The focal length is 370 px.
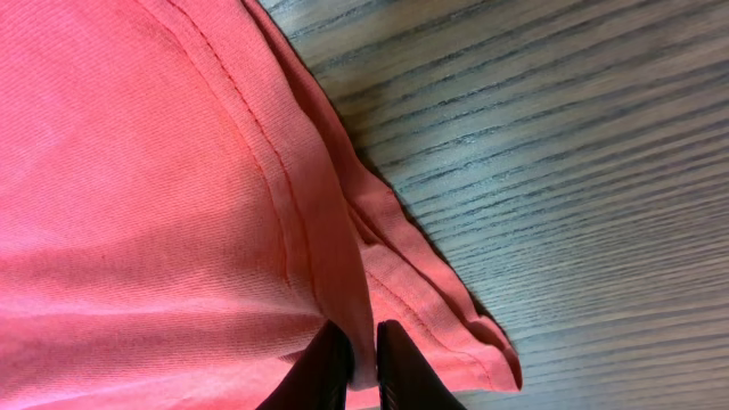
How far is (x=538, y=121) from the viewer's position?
0.313 ft

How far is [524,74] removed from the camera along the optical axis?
0.290 feet

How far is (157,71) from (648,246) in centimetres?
15.6

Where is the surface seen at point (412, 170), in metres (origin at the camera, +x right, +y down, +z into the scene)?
(0.015, -0.010, 0.108)

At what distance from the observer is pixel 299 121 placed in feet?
0.316

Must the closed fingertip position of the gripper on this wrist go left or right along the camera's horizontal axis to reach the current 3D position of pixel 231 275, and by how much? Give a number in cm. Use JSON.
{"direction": "left", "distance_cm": 4.1}

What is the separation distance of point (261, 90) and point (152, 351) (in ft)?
0.361

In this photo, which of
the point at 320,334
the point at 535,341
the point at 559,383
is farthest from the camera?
the point at 559,383

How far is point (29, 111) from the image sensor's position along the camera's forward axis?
0.331 feet

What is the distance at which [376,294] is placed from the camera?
0.434 feet

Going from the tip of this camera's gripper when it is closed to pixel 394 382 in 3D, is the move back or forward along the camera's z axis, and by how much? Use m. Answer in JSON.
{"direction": "back", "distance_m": 0.032}

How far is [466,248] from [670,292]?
0.257 feet

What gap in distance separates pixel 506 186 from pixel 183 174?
96 mm

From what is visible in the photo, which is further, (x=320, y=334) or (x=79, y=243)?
(x=79, y=243)

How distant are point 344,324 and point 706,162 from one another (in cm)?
10.6

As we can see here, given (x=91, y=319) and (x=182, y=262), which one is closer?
(x=182, y=262)

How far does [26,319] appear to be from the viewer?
14.9cm

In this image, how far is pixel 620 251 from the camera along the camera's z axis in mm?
122

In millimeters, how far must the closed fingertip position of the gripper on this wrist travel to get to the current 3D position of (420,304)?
46

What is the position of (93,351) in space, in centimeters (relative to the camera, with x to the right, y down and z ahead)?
(-10.7, 5.9, 14.6)

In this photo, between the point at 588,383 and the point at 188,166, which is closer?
the point at 188,166

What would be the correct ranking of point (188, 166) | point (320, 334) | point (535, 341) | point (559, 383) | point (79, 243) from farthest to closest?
1. point (559, 383)
2. point (535, 341)
3. point (79, 243)
4. point (188, 166)
5. point (320, 334)

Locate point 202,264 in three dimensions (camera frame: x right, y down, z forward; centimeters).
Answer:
(-5.2, 2.0, 12.1)

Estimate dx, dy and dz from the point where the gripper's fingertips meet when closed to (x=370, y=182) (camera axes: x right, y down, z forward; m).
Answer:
(0.003, -0.041, 0.015)

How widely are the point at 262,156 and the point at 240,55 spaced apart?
27 mm

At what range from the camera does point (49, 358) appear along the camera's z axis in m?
0.152

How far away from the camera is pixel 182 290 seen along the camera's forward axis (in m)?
0.125
